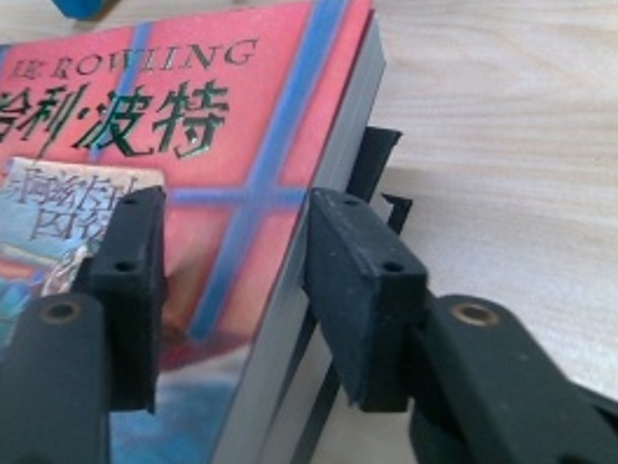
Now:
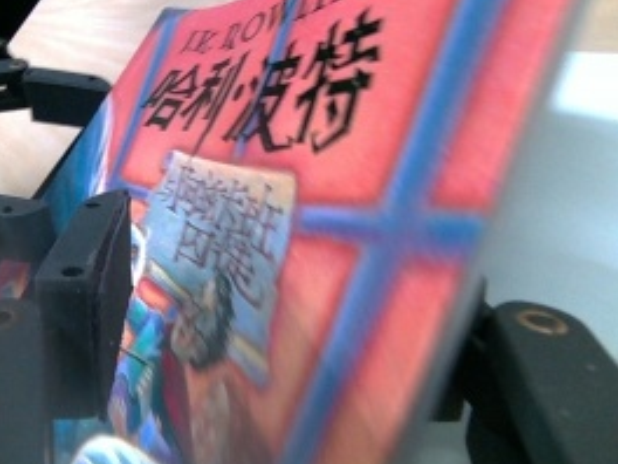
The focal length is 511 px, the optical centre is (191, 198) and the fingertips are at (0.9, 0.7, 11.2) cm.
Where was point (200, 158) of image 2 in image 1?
[47, 161]
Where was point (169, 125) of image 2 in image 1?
[5, 137]
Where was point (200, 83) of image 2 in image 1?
[34, 103]
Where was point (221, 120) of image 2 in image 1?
[66, 133]
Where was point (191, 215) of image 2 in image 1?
[45, 203]
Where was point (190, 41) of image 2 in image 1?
[17, 68]
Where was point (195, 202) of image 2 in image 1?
[48, 194]
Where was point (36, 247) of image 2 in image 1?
out of view
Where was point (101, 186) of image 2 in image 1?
out of view
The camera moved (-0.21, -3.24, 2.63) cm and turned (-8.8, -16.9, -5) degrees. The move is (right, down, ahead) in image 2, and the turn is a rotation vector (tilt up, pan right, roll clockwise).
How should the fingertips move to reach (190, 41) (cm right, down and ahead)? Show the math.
Match in image 1: (17, 68)
Lens distortion: small
With the camera's turn undone = (17, 68) rotated by (8.8, 16.9, 5) degrees = (185, -19)
Disparity in y = -19 - 41 = -60 px
Pixels from centre = -19 - 198 = -217 px
Depth = (focal length * move down - pixels from centre * move ahead) / disparity = (511 * (-3.24) - (-217) * 2.63) / (-60) = (-1655.64 - (-570.71)) / (-60) = -1084.93 / (-60) = 18.1 cm
Right of the camera = (x - centre x) * depth / focal length = (190 - 191) * 18.1 / 511 = 0.0 cm
Down from the camera = (y - centre y) * depth / focal length = (41 - 198) * 18.1 / 511 = -5.6 cm
From the fingertips = (right, down, depth) - fingertips = (0.0, -5.6, 18.1) - (0.9, 0.7, 11.2) = (-0.9, -6.3, 6.9) cm
Between the fingers? no
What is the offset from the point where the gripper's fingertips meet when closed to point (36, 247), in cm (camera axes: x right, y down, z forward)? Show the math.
Match in image 1: out of view, so can't triangulate
Estimated depth: about 16.2 cm
Right of the camera = (x - centre x) * depth / focal length = (36 - 191) * 16.2 / 511 = -4.9 cm
Down from the camera = (y - centre y) * depth / focal length = (247 - 198) * 16.2 / 511 = 1.6 cm
From the fingertips = (right, down, depth) - fingertips = (-4.9, 1.6, 16.2) - (0.9, 0.7, 11.2) = (-5.8, 0.9, 5.0) cm
Between the fingers? no
